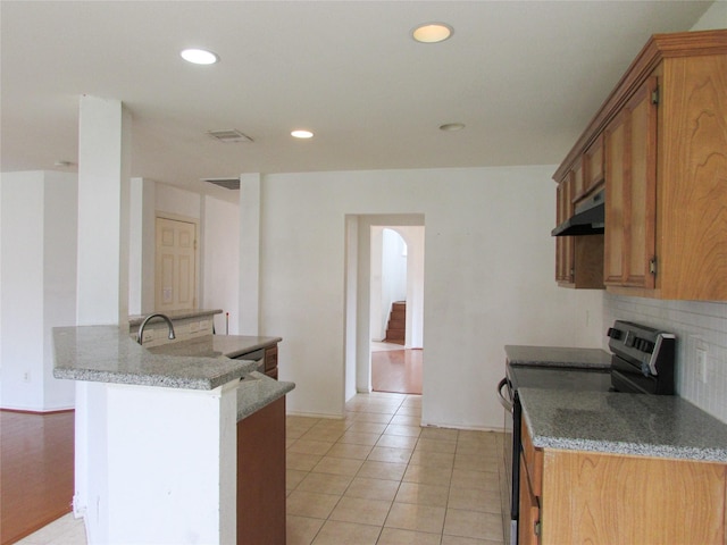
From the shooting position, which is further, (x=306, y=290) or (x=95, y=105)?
(x=306, y=290)

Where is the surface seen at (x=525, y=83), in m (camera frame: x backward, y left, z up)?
(-2.44, -0.83, 0.97)

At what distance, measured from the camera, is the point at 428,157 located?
13.2 feet

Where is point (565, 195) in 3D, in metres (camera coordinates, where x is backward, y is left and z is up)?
(-3.02, -1.28, 0.49)

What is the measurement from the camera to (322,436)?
4.20m

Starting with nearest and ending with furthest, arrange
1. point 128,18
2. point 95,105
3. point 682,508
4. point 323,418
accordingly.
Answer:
point 682,508
point 128,18
point 95,105
point 323,418

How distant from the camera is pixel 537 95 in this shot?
103 inches

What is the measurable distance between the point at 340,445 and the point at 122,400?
2799 millimetres

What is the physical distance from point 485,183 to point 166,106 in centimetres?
279

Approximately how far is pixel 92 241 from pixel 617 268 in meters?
2.67

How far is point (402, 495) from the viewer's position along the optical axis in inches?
121

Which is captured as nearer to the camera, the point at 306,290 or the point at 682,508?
the point at 682,508

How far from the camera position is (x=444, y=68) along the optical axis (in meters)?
2.27

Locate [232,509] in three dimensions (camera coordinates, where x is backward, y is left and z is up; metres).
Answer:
(-1.45, 0.40, -0.73)

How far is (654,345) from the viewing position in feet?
6.63

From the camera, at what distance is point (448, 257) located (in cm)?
446

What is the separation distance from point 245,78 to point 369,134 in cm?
115

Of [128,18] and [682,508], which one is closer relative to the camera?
[682,508]

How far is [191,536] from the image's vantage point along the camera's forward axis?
1399mm

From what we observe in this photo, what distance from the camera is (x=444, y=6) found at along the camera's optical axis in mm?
1731

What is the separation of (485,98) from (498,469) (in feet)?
8.47

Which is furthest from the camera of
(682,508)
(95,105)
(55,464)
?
(55,464)

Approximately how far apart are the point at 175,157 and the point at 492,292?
307 cm
